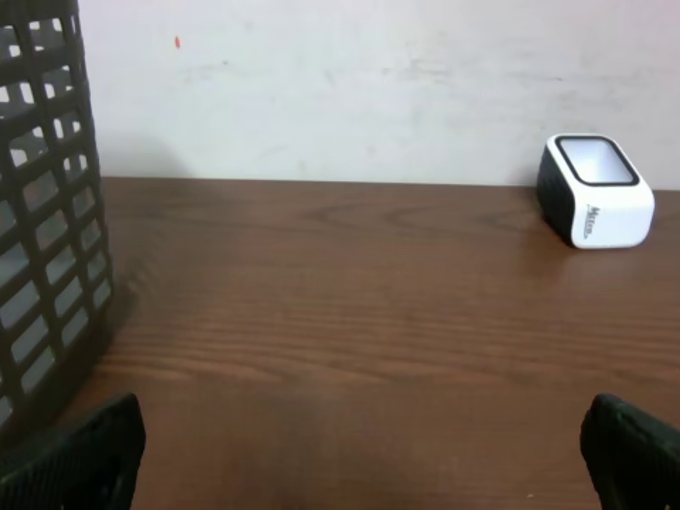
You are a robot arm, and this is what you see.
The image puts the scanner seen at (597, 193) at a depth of 444 mm.
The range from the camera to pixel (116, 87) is 563 mm.
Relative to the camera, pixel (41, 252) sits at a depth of 247 mm.
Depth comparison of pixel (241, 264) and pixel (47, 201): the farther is pixel (241, 264).
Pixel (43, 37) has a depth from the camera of 234 mm.
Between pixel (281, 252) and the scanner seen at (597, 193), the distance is 320 mm.
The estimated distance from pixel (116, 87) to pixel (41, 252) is 390 mm.
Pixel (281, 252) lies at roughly 465 mm from the camera.
